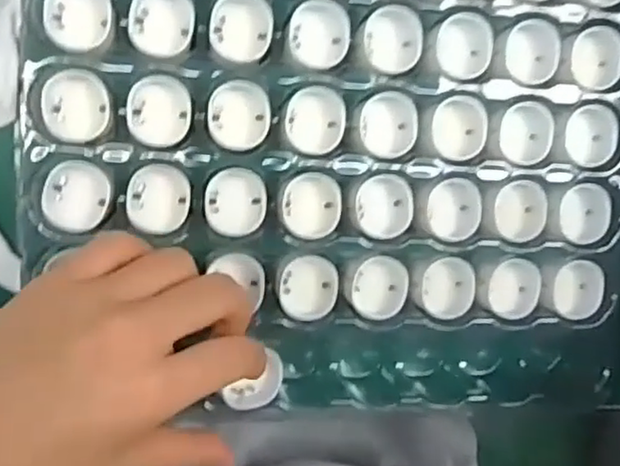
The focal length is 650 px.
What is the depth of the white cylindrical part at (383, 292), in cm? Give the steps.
Endpoints: (379, 255), (379, 320)
Actual size ≈ 3.3 cm
Size in the image = 320 − 255 = 65 px
Distance = focal length × actual size / size in the image = 650 × 3.3 / 65 = 33.0 cm
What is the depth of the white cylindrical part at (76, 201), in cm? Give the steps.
Endpoints: (76, 159), (76, 233)
Actual size ≈ 3.4 cm
Size in the image = 233 − 159 = 74 px
Distance = focal length × actual size / size in the image = 650 × 3.4 / 74 = 29.9 cm
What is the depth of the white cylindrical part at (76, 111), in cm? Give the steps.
Endpoints: (76, 68), (76, 144)
Actual size ≈ 3.4 cm
Size in the image = 144 − 68 = 76 px
Distance = focal length × actual size / size in the image = 650 × 3.4 / 76 = 29.1 cm
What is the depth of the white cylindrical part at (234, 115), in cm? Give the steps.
Endpoints: (238, 79), (238, 151)
Actual size ≈ 3.4 cm
Size in the image = 151 − 79 = 72 px
Distance = focal length × actual size / size in the image = 650 × 3.4 / 72 = 30.7 cm
